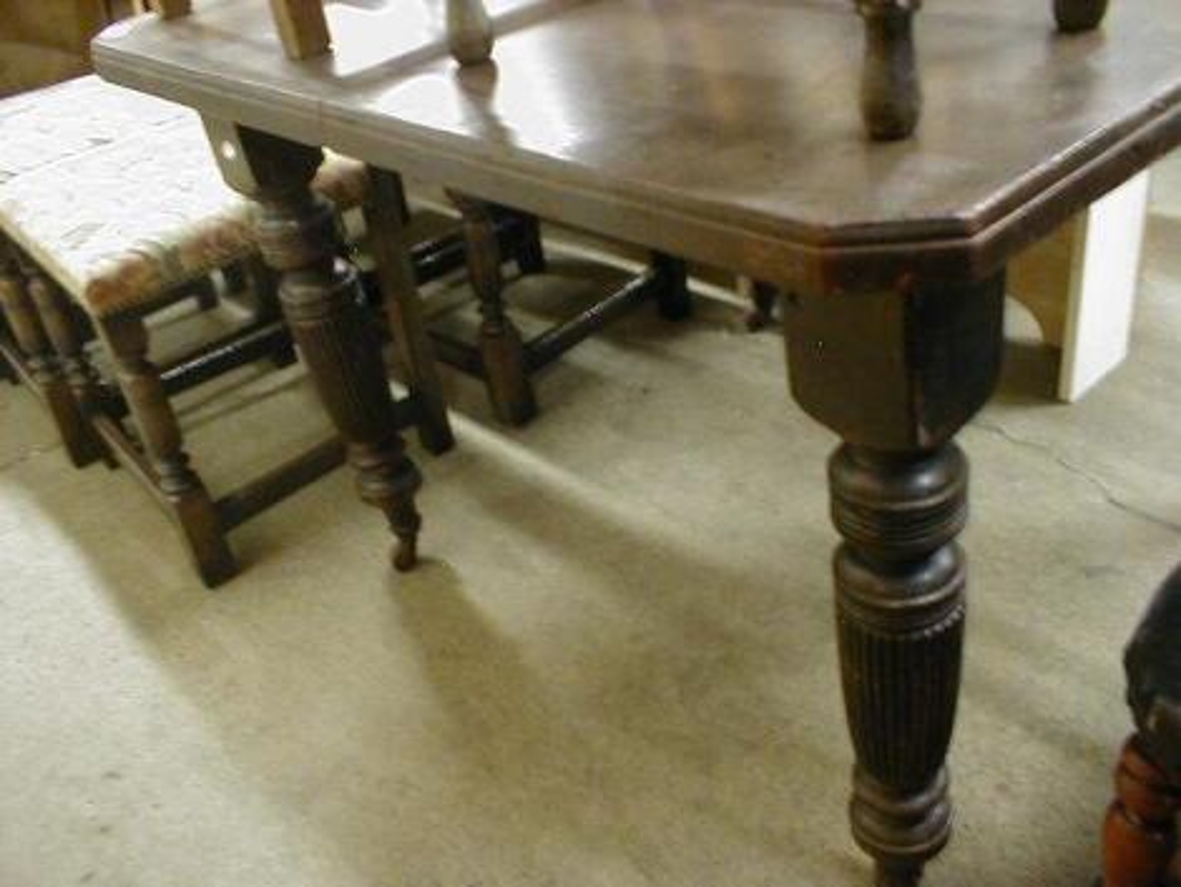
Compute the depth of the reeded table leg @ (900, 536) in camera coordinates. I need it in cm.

164.7 cm.

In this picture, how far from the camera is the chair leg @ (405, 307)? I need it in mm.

2642 mm.

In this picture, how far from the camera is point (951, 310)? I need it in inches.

61.8 in.

